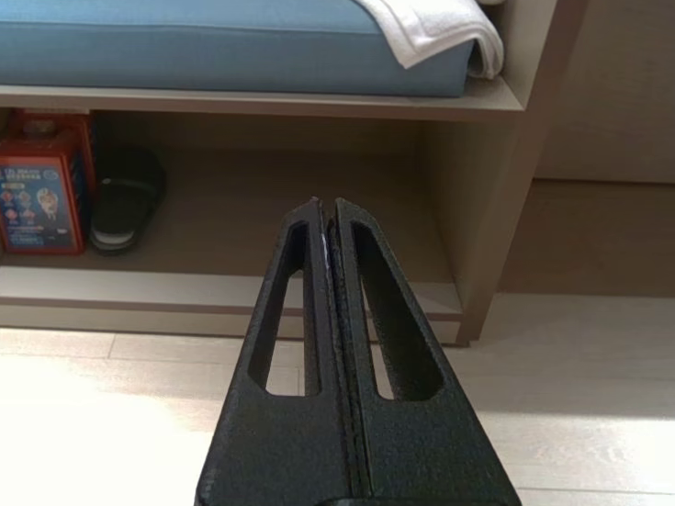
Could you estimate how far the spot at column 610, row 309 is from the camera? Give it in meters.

1.105

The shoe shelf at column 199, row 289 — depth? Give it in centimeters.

95.7

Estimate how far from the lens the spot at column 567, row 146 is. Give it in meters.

1.346

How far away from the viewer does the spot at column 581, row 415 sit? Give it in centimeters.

92.9

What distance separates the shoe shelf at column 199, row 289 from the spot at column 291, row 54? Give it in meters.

0.415

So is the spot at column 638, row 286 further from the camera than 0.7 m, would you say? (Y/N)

Y

